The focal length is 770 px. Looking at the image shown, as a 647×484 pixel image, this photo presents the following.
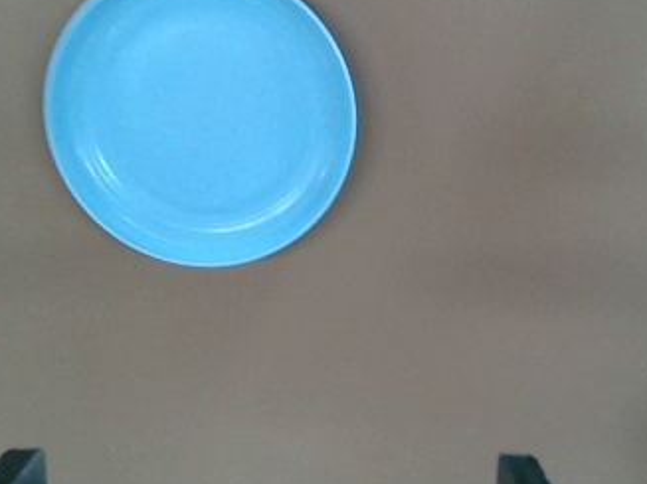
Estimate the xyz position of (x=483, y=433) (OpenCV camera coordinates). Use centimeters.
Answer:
(12.0, 14.4, 58.4)

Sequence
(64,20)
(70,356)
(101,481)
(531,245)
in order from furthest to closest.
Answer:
(101,481) → (70,356) → (531,245) → (64,20)

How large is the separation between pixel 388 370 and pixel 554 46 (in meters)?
0.26

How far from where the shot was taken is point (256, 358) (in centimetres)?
56.9

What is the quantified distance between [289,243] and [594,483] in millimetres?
301

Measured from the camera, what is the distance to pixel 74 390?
0.58 meters

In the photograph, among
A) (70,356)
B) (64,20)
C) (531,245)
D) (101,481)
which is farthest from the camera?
(101,481)

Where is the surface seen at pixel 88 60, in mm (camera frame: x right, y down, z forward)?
(-152, -118, 490)

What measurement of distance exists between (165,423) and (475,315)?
24.8 centimetres

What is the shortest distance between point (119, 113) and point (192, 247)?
0.10m

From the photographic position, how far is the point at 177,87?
1.632ft

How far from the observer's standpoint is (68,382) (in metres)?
0.58

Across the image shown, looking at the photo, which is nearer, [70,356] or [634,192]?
[634,192]

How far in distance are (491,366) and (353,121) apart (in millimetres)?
211

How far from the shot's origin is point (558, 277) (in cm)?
53.9

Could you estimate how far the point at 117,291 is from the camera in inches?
21.83

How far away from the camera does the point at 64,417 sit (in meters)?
0.59

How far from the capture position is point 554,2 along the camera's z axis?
0.47 meters

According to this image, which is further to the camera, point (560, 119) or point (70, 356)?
point (70, 356)

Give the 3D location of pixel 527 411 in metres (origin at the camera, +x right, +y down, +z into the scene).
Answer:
(0.151, 0.126, 0.576)

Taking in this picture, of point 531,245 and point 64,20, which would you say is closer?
point 64,20

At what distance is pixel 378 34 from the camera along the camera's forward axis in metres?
0.49

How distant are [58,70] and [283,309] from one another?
223 mm
